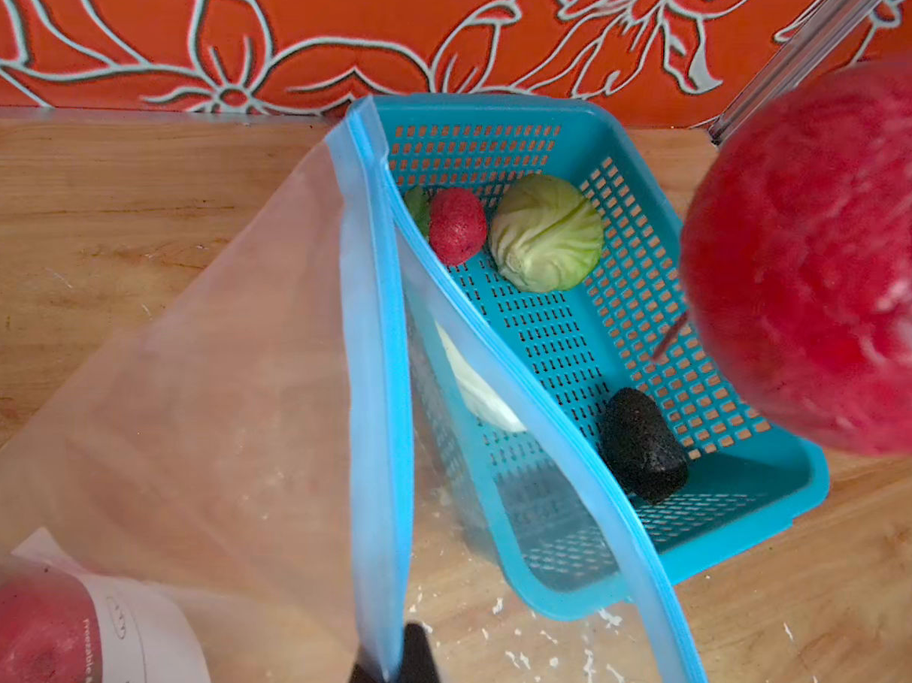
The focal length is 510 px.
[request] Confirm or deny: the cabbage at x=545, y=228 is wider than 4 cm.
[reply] yes
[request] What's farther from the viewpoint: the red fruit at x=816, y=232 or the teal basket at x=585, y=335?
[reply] teal basket
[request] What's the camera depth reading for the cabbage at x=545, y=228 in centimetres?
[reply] 41.4
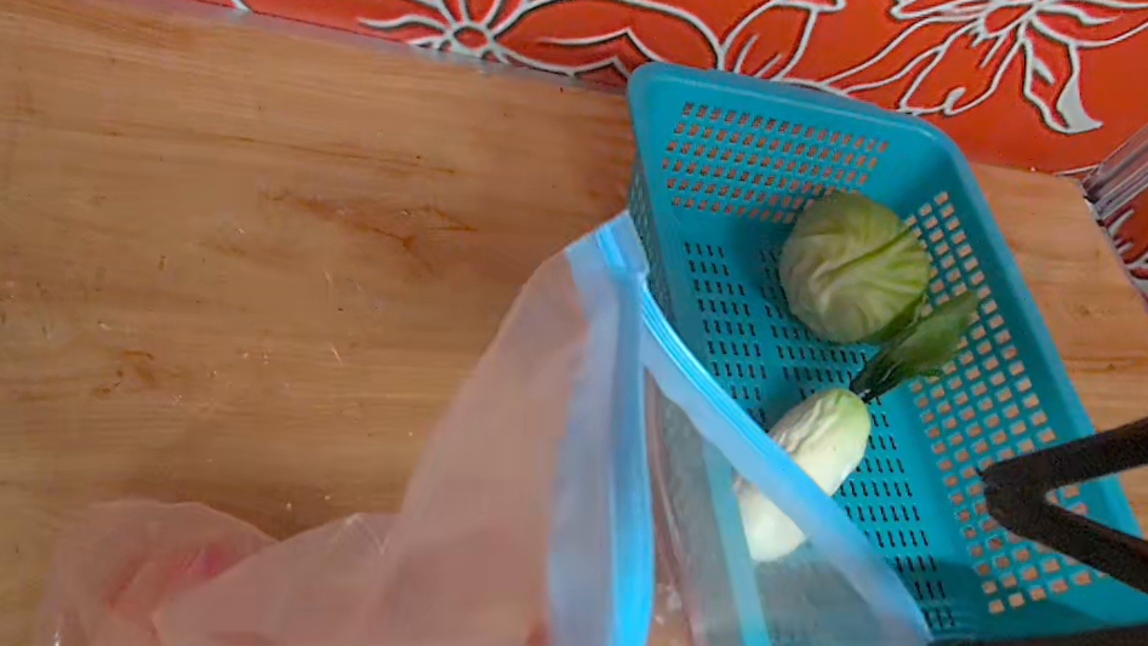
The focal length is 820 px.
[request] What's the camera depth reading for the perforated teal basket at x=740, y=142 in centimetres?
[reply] 55.8
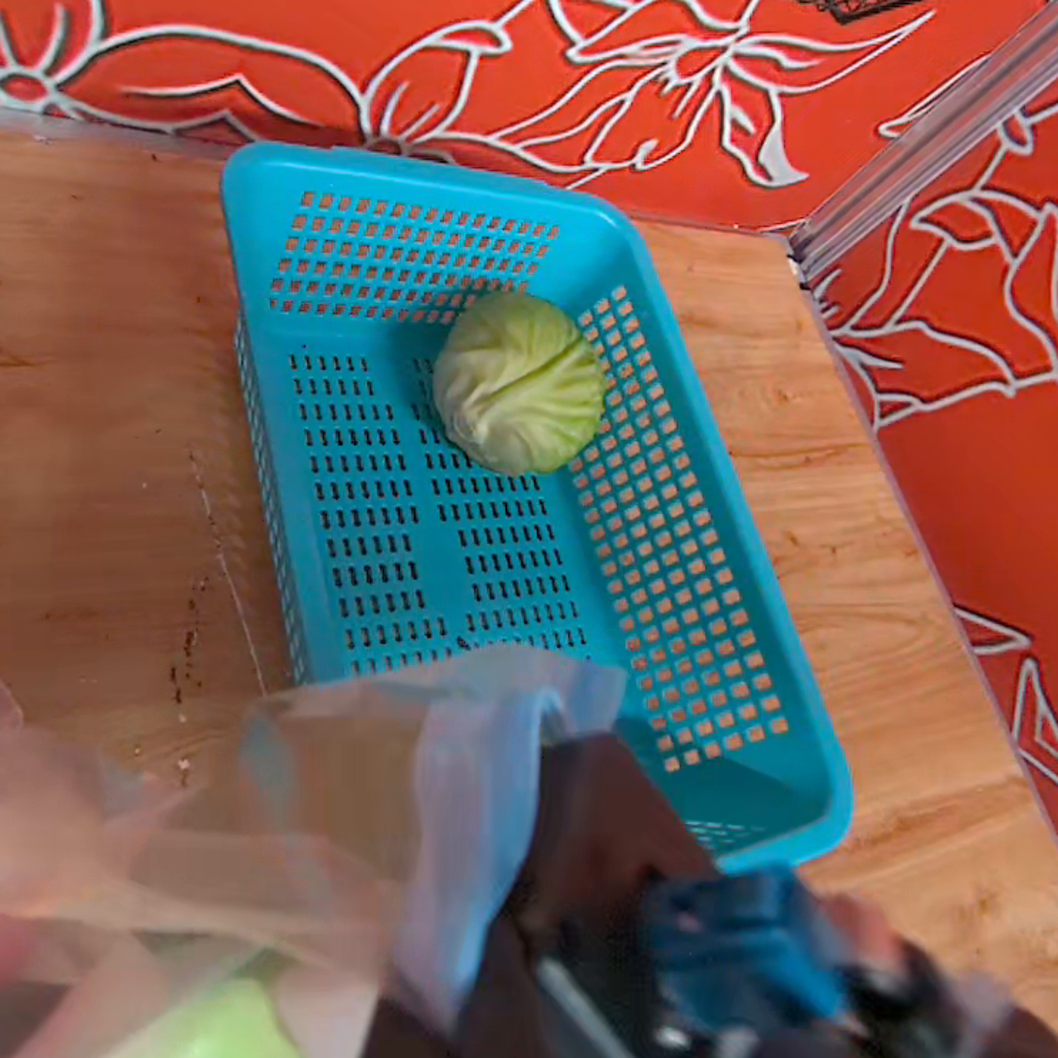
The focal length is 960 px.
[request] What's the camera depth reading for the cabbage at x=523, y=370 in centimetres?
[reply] 51.9
